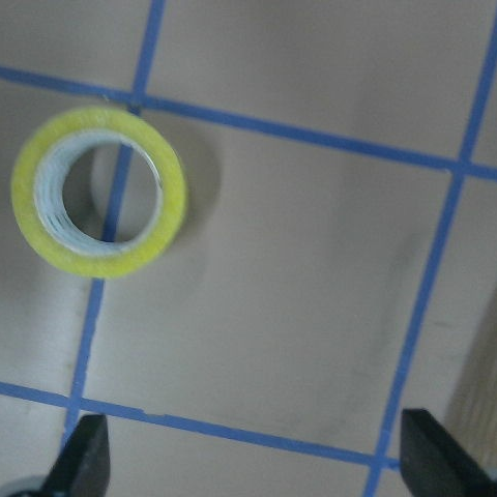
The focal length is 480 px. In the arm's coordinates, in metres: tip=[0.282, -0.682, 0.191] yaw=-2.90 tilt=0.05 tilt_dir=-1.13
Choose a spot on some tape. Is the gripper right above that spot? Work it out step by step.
Tape: pixel (71, 134)
Spot straight below the gripper: (236, 312)
Gap right in the picture ≈ -0.102 m
Gap up in the picture ≈ 0.126 m
Picture right, in the arm's axes = (cos(yaw), sin(yaw)) = (cos(-2.90), sin(-2.90)) = (-0.971, -0.239)
Picture up, in the arm's axes = (-sin(yaw), cos(yaw)) = (0.239, -0.971)
Move = gap right × picture right + gap up × picture up = -0.102 × (-0.971, -0.239) + 0.126 × (0.239, -0.971) = (0.129, -0.098) m
Target = tip + move = (0.282, -0.682) + (0.129, -0.098) = (0.411, -0.780) m
Distance to move = √(0.129² + (-0.098)²) = 0.162 m
Lined up (within 0.02 m)? 0.162 ≥ 0.02, so no
